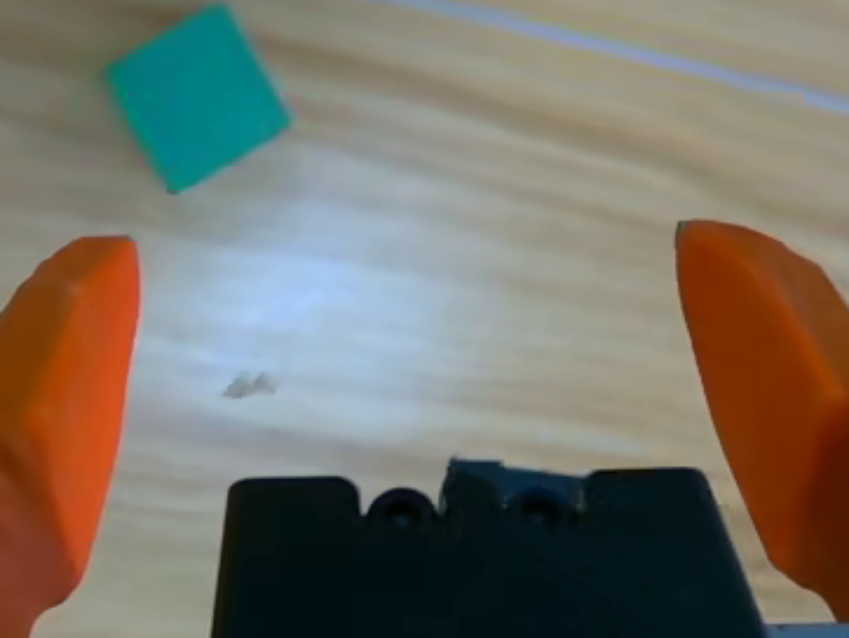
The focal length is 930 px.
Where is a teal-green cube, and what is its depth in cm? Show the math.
Pixel: (195, 92)
Edge pixels: (134, 135), (259, 61)
Apparent size = sqrt((259 - 134)^2 + (135 - 61)^2) = 145 px
True size: about 4.0 cm
Depth = focal length * true size / apparent size = 930 * 4.0 / 145 = 25.7 cm
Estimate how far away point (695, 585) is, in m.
0.07
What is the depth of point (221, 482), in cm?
32.0
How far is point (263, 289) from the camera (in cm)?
31.1
